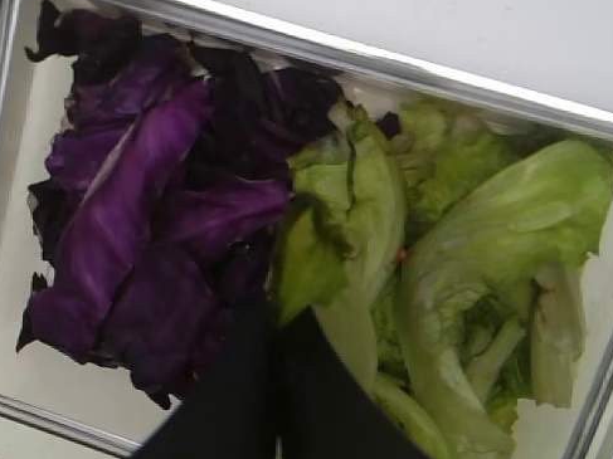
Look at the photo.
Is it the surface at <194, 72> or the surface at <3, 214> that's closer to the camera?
surface at <194, 72>

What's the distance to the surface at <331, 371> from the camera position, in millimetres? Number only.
92

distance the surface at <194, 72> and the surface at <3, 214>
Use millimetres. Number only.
98

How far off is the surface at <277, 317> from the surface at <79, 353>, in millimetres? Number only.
124

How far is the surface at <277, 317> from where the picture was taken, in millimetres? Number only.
109

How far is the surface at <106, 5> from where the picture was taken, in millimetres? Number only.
185

